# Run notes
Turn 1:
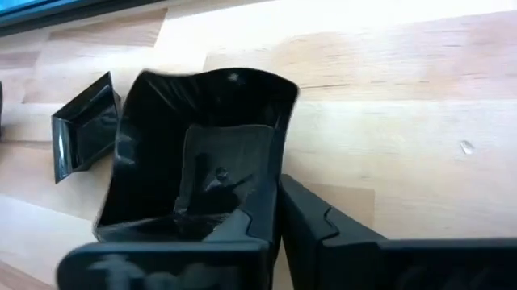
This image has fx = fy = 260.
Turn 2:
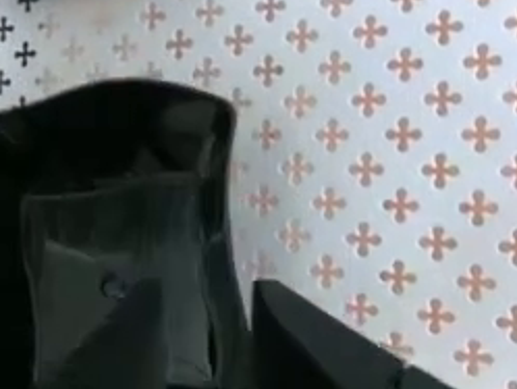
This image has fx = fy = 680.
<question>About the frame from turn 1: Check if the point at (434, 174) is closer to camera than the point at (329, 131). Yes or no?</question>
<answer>Yes</answer>
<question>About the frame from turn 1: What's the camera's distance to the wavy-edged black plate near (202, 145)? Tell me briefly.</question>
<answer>Estimated at 149 mm.</answer>
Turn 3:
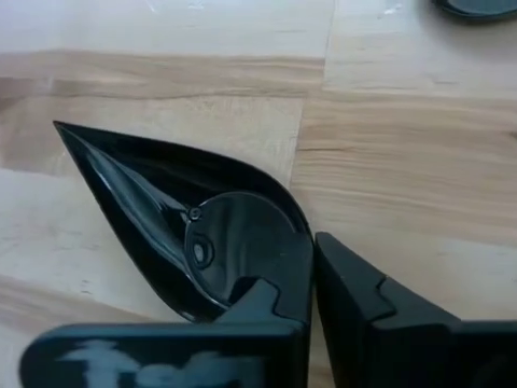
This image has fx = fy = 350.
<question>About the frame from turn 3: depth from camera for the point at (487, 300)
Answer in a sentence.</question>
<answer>The point at (487, 300) sits about 91 mm away.</answer>
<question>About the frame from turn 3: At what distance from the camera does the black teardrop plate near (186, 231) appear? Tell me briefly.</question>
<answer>Maybe 118 mm.</answer>
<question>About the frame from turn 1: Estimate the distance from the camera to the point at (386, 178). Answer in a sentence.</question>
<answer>It's roughly 114 mm from the lens.</answer>
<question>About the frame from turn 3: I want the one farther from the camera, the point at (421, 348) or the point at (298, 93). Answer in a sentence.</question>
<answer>My answer is the point at (298, 93).</answer>
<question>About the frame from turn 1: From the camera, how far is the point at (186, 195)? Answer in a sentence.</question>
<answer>It's 145 mm away.</answer>
